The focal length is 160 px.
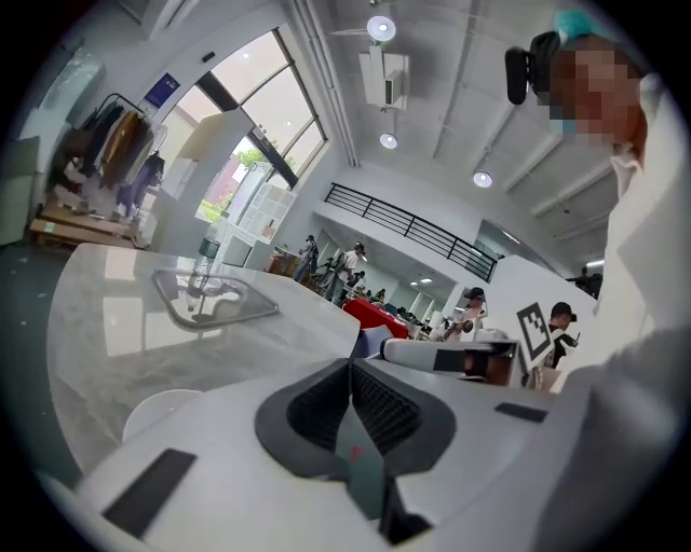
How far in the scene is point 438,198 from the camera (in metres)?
4.78

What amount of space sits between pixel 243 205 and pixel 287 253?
66.69 inches

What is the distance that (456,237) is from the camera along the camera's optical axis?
4584 mm

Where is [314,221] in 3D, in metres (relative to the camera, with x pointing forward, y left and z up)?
(5.677, 1.206, 2.065)

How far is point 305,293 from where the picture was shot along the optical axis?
1.00m

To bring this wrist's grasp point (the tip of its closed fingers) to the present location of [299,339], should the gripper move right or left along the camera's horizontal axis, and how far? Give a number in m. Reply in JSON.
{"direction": "left", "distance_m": 0.155}

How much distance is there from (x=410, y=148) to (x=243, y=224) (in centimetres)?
589.7

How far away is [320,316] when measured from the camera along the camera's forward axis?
2.473 feet

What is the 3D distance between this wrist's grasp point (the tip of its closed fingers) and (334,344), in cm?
48.8

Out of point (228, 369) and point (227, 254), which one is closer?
point (228, 369)

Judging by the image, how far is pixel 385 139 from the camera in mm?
3849

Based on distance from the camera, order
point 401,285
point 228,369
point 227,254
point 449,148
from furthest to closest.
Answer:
point 401,285 → point 449,148 → point 227,254 → point 228,369

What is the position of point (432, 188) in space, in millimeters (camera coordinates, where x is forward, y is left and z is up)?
(4833, -2920, 3120)

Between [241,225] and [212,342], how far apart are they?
3842mm

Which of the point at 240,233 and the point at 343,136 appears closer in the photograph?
the point at 240,233

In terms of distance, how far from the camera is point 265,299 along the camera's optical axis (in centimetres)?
58.7

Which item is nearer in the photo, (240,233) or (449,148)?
(240,233)

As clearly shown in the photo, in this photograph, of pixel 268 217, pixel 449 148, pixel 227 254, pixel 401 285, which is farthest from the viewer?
pixel 401 285

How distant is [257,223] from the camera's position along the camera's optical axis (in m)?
3.12

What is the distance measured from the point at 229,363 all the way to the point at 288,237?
5.05 metres

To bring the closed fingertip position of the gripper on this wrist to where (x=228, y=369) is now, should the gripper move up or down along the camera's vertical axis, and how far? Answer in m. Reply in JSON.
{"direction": "down", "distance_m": 0.106}

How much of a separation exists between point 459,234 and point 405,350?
5898 millimetres

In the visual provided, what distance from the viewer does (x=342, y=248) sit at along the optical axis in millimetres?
6791

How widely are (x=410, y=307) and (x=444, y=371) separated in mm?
7377

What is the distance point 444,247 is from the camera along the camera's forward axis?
15.364 ft

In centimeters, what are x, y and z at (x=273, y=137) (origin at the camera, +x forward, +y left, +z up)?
(294.0, 175.8, 334.8)

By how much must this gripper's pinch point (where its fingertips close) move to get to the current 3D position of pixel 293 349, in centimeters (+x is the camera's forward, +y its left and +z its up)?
(28.7, 15.2, -13.7)
